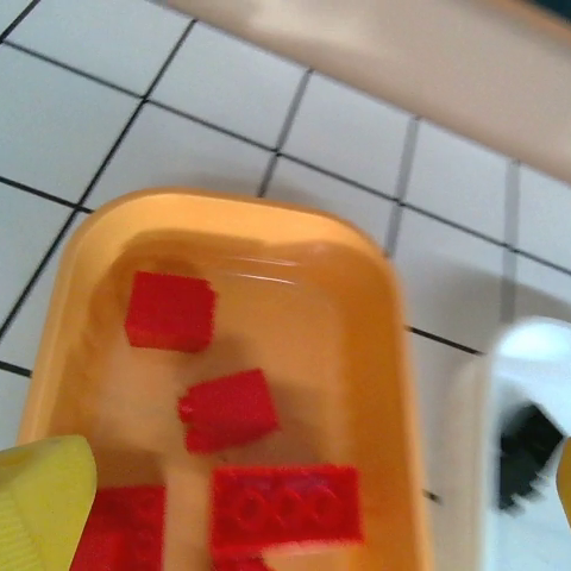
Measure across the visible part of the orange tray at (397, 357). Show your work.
Actual size ≈ 16.1 cm
Opposite edges: (32, 380), (408, 380)
Size in the image = 408 - 32 = 376 px
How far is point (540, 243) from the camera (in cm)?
39.0
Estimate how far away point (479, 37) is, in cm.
34.7
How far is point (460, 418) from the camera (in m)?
0.264
